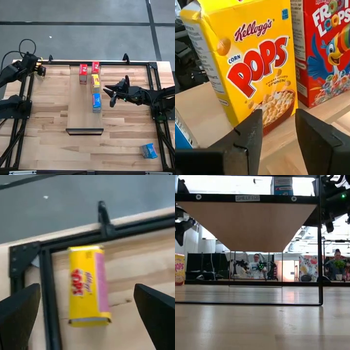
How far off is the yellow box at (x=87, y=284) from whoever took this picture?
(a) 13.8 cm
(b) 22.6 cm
a
